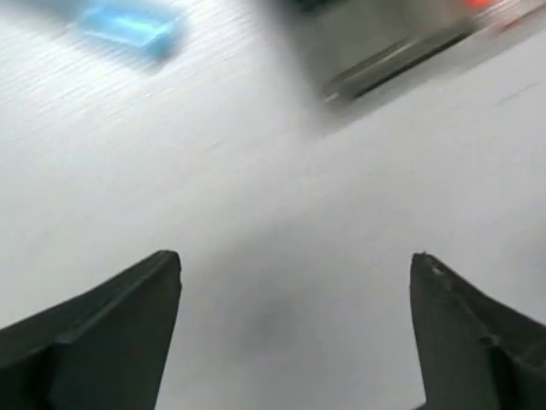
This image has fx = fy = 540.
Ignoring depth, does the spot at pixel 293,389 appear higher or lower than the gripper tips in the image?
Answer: lower
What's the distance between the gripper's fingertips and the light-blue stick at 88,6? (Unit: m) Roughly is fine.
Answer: 0.20 m
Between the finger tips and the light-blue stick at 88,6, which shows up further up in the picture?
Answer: the light-blue stick at 88,6
